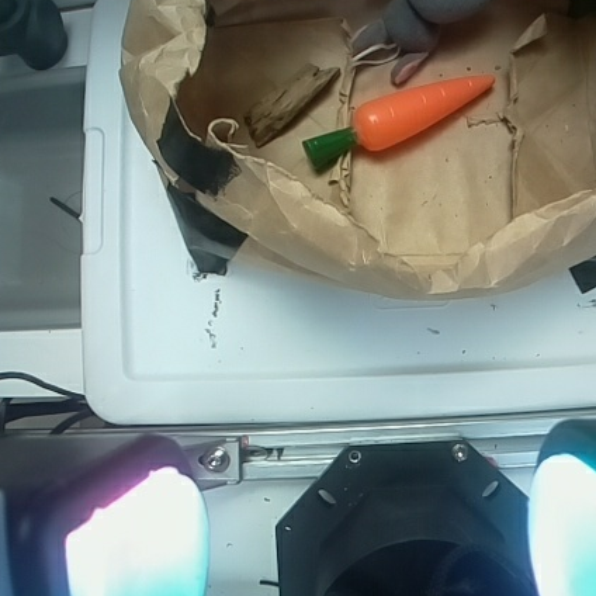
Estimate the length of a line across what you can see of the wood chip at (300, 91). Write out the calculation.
Actual size ≈ 6.7 cm
Edge pixels: (248, 133), (331, 68)
Apparent size = √((331 − 248)² + (133 − 68)²) = 105 px
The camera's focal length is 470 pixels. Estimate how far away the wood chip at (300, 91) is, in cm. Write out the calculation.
Depth = focal length × actual size ÷ apparent size = 470 × 6.7 ÷ 105 = 30.0 cm
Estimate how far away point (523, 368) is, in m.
0.281
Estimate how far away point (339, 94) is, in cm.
29.4
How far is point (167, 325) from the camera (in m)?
0.290
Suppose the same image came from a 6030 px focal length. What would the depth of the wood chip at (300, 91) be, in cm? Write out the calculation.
Depth = focal length × actual size ÷ apparent size = 6030 × 6.7 ÷ 105 = 384.8 cm
